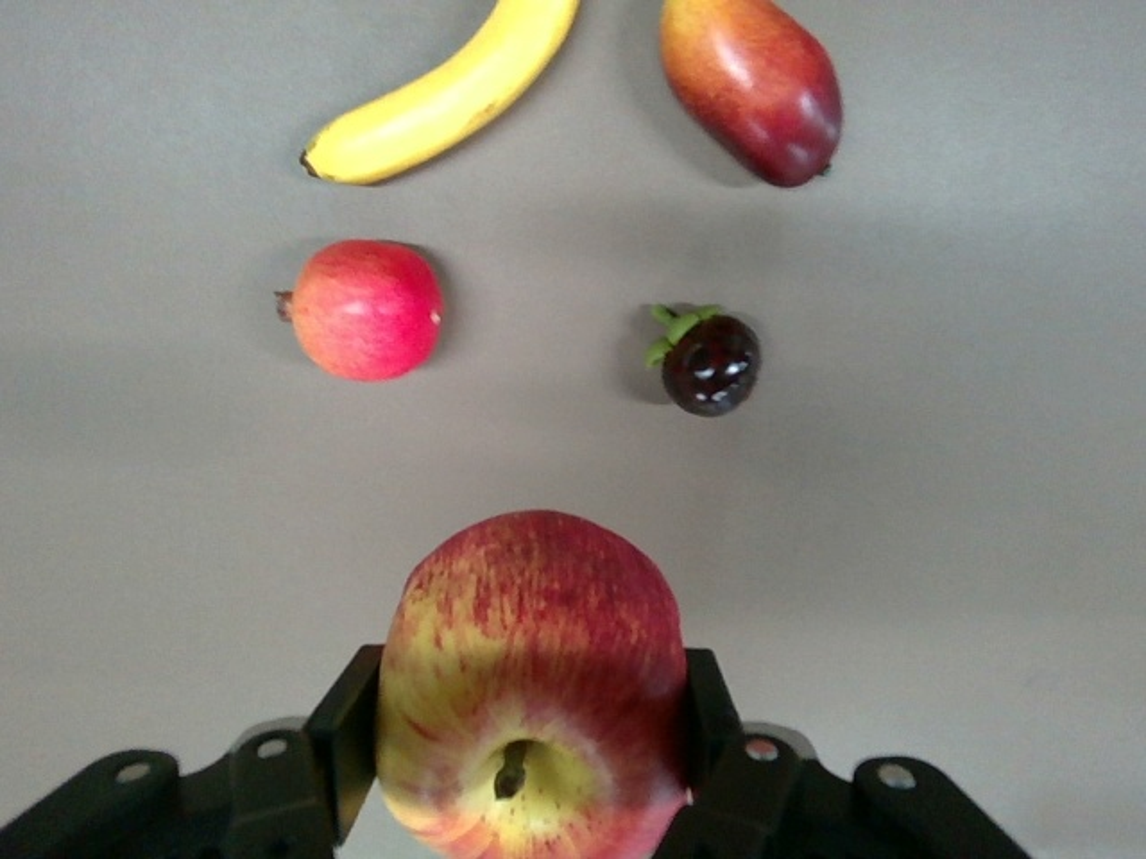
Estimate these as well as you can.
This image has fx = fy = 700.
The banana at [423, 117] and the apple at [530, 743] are 31.7 cm apart.
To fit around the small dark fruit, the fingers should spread 6.5 cm.
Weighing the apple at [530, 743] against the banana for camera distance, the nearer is the apple.
